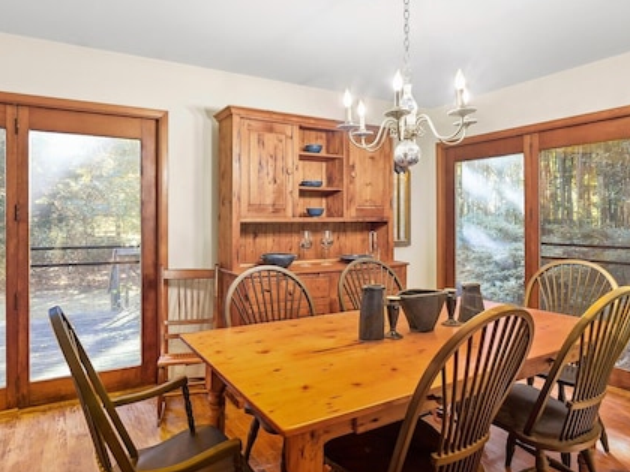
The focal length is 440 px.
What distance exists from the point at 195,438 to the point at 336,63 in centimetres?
283

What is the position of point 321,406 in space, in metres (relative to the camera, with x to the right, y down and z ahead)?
(0.02, 0.48, 1.22)

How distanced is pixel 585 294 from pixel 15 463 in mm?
3869

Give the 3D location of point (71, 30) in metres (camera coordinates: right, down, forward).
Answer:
(-1.56, -1.30, 2.77)

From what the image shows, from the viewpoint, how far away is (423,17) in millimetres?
2708

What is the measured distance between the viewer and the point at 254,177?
3.39m

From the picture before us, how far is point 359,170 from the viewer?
157 inches

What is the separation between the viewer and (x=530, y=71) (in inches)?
145

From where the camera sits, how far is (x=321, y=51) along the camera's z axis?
3.20 meters

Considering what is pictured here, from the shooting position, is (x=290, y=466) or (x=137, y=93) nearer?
(x=290, y=466)

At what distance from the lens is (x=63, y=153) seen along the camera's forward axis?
301cm

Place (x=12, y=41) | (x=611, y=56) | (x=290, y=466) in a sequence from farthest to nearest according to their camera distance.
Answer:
(x=611, y=56) → (x=12, y=41) → (x=290, y=466)

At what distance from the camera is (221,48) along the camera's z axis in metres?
3.10

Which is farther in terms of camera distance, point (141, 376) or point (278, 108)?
point (278, 108)

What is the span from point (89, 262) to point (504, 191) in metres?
3.57

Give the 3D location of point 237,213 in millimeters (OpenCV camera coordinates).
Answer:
(-591, -166, 3306)

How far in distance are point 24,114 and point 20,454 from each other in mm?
2117

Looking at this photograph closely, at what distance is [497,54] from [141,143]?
8.75 feet

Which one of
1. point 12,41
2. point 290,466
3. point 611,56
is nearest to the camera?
point 290,466

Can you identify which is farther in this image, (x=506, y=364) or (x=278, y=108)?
(x=278, y=108)

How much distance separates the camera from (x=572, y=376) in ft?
8.41

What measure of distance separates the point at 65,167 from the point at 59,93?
1.61 feet

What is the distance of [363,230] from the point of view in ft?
14.1
